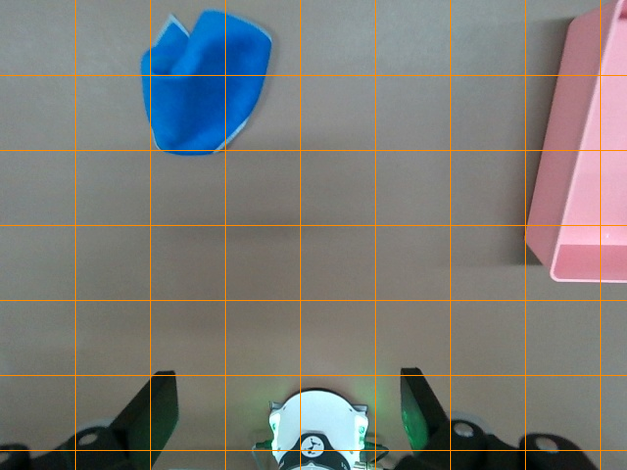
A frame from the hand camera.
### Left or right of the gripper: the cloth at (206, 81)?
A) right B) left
B

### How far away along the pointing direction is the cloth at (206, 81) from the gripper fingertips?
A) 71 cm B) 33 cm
B

